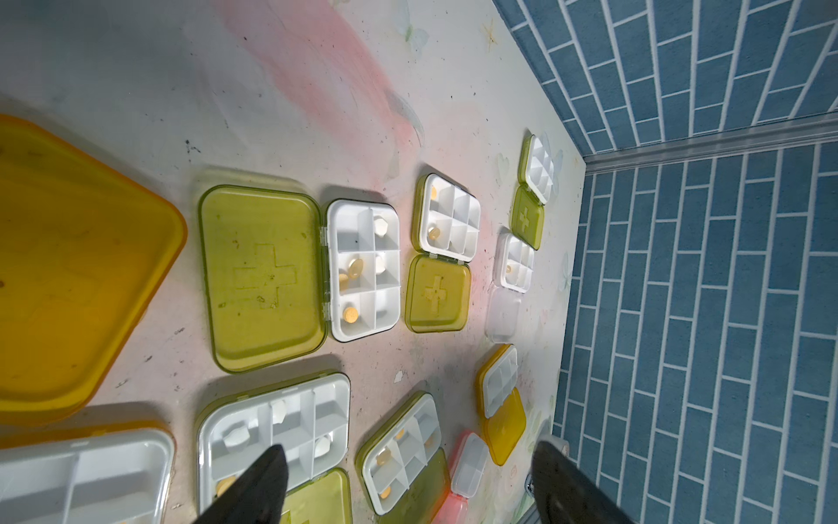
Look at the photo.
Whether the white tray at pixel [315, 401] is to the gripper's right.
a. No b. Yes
a
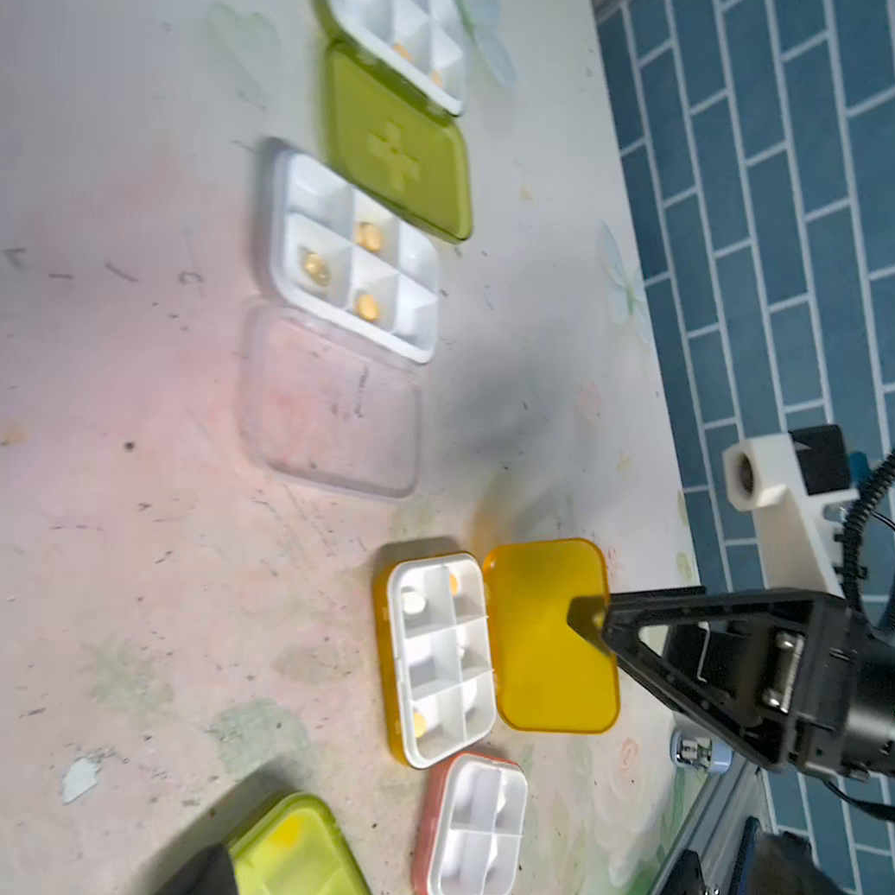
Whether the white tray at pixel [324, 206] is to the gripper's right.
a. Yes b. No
b
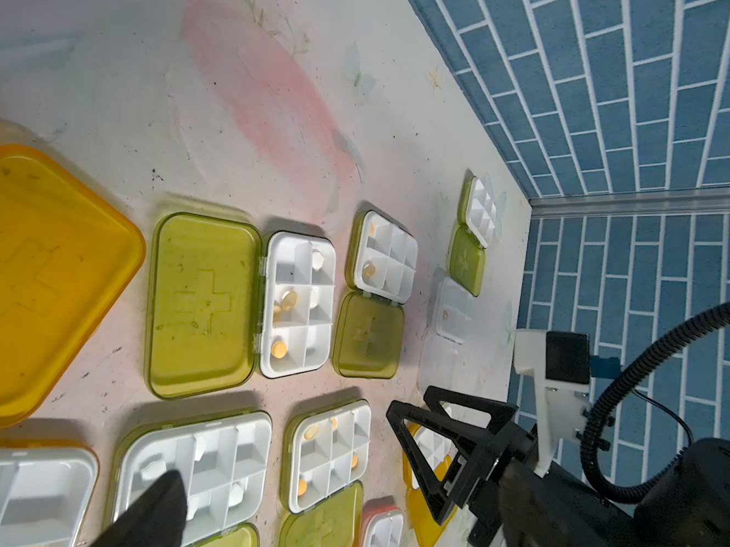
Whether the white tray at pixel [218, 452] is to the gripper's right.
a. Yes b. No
b
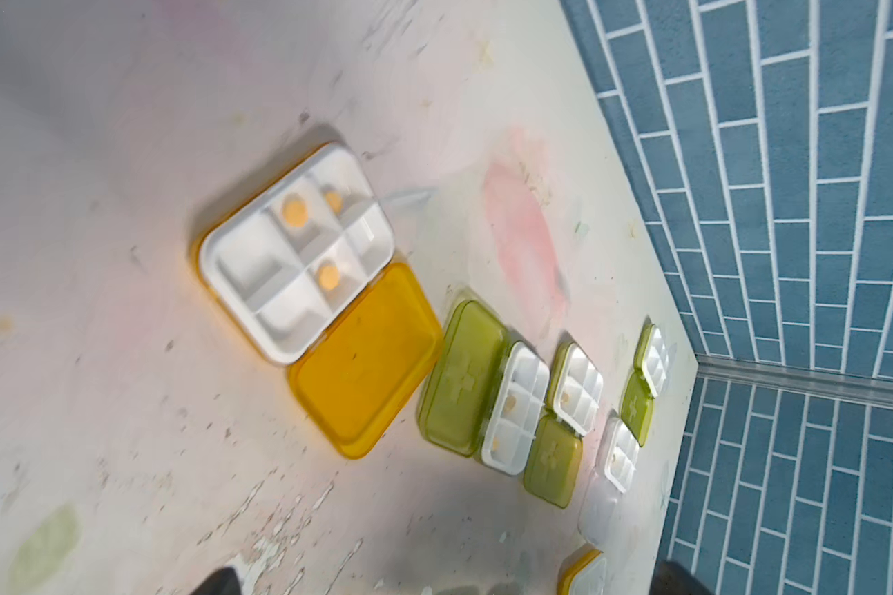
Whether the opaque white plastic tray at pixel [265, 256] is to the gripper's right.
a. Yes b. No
b
